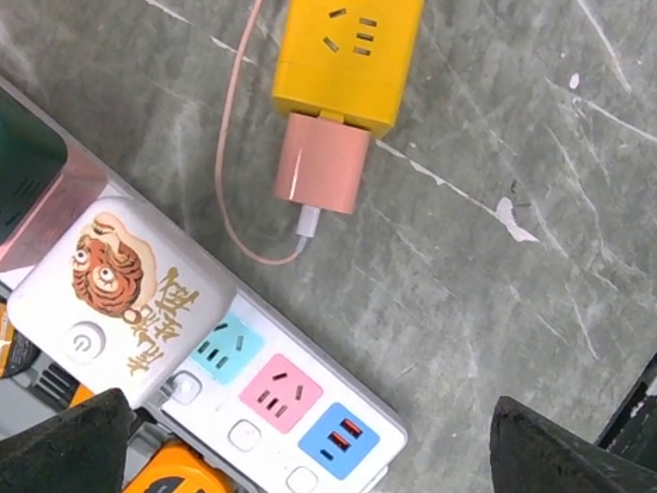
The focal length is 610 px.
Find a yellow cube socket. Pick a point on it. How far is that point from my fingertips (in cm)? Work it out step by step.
Where the fingertips would meet: pixel (309, 405), depth: about 14.9 cm
Yellow cube socket: pixel (350, 38), depth: about 27.0 cm
Ahead = object depth - fingertip depth = 27.0 - 14.9 = 12.1 cm
Right of the fingertips: about 1.3 cm
Down from the fingertips: about -15.0 cm
Distance = sqrt(ahead^2 + right^2 + down^2) = sqrt(12.1^2 + 1.3^2 + (-15.0)^2) = 19.3 cm
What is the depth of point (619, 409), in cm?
37.6
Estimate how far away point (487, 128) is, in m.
0.339
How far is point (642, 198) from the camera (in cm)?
35.1
